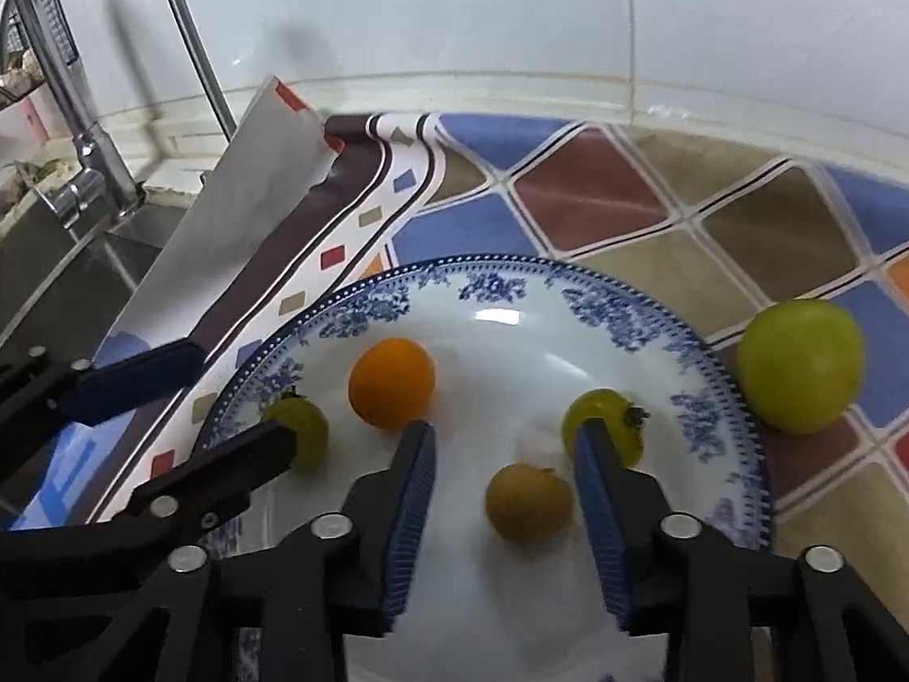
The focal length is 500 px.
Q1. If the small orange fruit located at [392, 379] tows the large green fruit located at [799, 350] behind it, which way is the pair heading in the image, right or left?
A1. Left

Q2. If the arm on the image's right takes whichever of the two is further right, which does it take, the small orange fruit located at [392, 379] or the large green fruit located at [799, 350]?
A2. The large green fruit

